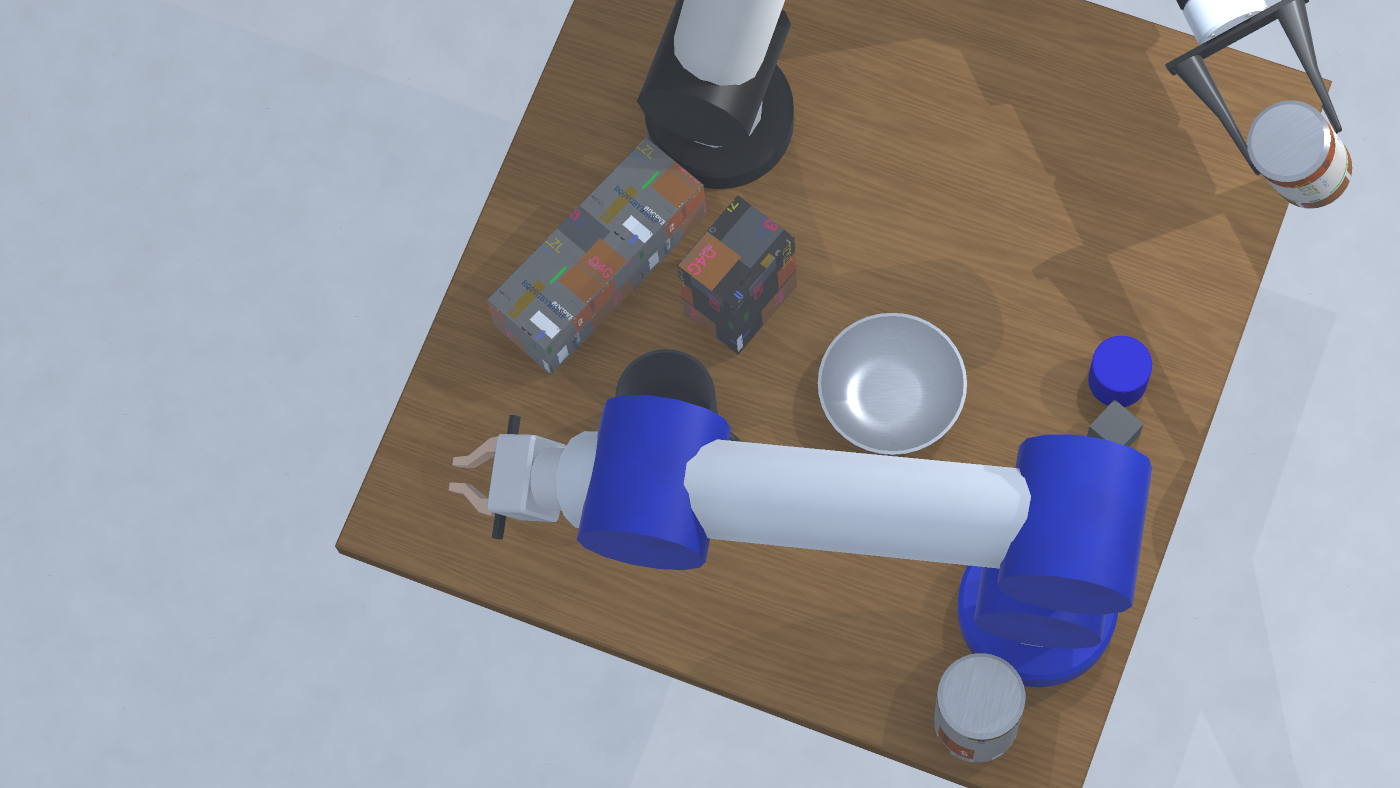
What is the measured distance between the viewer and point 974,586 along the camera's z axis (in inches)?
102.79

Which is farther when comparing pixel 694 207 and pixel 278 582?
pixel 278 582

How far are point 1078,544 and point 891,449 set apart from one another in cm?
39.4

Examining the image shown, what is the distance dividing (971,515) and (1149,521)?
0.37m

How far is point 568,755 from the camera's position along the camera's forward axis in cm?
353.2

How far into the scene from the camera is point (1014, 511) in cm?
232.9

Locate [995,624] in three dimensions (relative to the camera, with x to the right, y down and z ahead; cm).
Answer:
(24.6, 19.2, 247.2)

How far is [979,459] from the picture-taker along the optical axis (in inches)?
105.63

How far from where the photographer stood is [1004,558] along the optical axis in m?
2.34

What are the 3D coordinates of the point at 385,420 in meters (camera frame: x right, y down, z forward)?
(-0.388, 0.033, 3.673)

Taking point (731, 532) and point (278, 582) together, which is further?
point (278, 582)

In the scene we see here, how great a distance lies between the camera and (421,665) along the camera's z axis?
357.4 cm

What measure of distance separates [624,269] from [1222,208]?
55.7 cm

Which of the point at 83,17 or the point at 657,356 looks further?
the point at 83,17

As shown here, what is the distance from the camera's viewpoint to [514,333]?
2699 millimetres

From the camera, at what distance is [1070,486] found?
2314mm

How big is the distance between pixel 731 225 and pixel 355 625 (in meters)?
1.15
